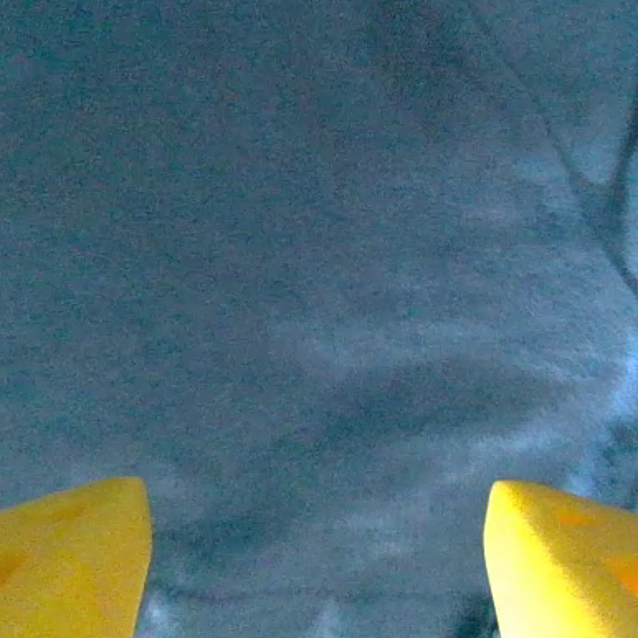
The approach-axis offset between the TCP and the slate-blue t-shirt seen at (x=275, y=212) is 6.7 cm.
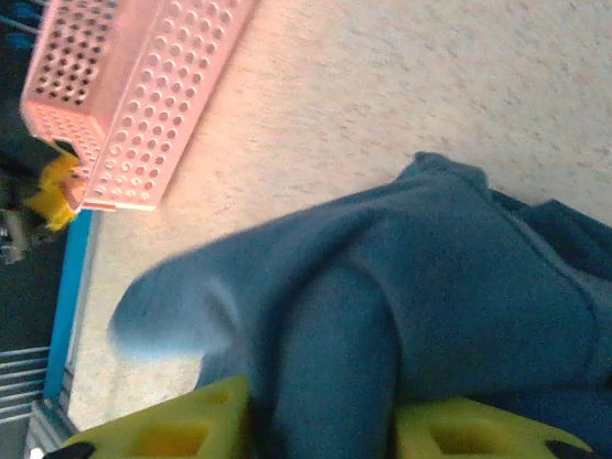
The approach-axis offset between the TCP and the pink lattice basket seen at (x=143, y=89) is 33.5 cm.
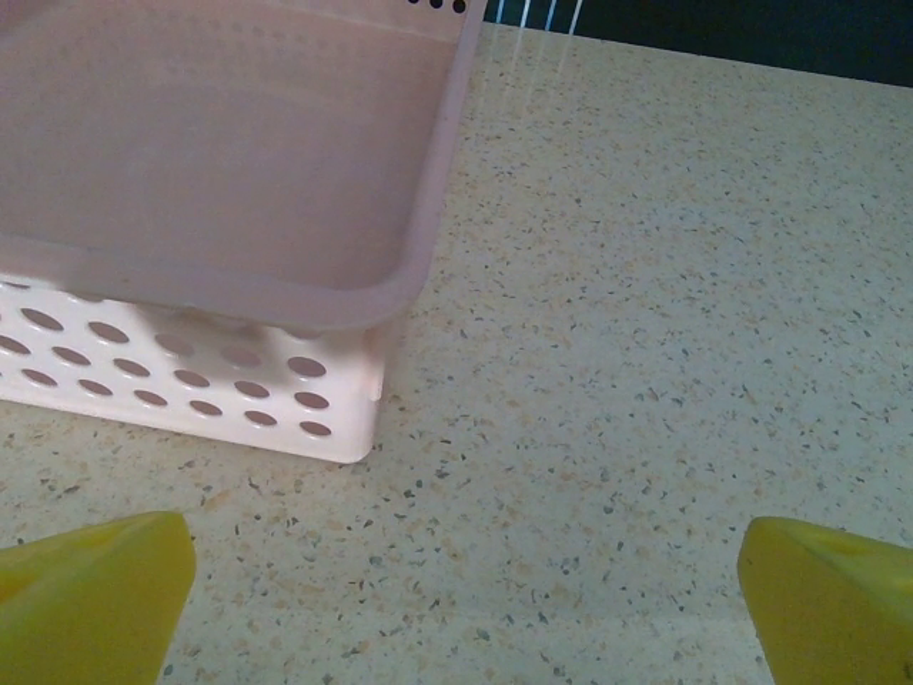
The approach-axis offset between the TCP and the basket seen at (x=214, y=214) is 15.9 cm.
